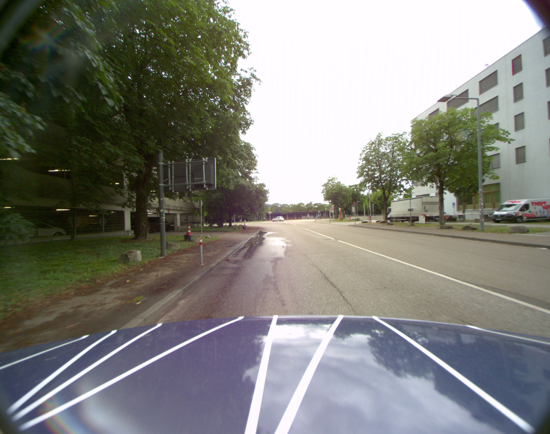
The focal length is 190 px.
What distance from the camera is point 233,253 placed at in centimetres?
935

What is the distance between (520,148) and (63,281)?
39.9 metres

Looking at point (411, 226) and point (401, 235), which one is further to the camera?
point (411, 226)

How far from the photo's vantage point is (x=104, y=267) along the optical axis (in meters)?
5.95

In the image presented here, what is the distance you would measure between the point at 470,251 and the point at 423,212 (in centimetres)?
2054

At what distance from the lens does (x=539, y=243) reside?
7811 mm

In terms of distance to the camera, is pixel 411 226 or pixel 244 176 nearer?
pixel 411 226

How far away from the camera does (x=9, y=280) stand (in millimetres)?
4604

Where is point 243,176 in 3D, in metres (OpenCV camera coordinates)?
(-4.09, -5.43, 24.39)

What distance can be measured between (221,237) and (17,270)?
11641 millimetres

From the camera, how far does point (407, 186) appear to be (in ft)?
77.8

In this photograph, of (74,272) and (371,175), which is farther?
(371,175)

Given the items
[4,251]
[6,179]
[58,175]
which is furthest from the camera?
[58,175]

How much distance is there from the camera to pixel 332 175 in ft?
156

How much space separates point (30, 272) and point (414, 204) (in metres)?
33.2

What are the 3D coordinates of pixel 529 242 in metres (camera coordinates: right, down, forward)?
(10.47, 0.98, 7.99)

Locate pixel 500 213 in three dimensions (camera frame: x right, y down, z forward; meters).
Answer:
(23.71, -0.61, 20.37)

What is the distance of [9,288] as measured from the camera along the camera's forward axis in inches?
164

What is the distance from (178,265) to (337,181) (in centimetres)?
4434

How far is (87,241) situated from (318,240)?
13678 millimetres

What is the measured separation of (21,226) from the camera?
5.09 meters

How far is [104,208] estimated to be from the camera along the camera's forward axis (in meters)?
13.2

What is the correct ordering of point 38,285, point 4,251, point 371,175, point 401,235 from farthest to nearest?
point 371,175, point 401,235, point 4,251, point 38,285
